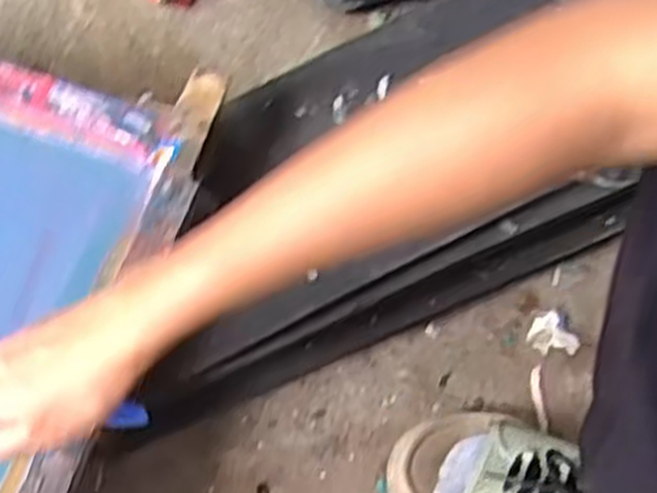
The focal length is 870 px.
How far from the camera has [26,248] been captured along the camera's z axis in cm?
62.1

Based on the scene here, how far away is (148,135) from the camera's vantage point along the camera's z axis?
2.060 feet

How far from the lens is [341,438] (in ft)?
2.12

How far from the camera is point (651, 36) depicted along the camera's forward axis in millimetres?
308

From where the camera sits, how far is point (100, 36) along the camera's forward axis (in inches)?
31.43

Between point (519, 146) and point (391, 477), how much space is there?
1.188 ft

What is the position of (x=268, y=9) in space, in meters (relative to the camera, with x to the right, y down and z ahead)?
(-0.061, -0.221, 0.837)

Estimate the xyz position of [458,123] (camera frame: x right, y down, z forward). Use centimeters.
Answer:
(4.3, -4.3, 32.6)

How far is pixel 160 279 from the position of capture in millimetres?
360

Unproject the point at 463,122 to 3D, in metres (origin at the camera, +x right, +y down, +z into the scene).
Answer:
(0.045, -0.043, 0.325)

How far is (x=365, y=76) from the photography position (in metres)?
0.74

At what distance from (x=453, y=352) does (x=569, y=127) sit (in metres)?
0.41

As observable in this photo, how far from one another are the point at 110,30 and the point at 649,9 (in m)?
0.59

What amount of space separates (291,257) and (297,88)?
1.275 ft

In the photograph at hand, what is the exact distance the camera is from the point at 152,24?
809mm

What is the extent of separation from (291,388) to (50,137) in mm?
267

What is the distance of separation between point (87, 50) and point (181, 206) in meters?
0.25

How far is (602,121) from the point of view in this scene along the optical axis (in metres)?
0.31
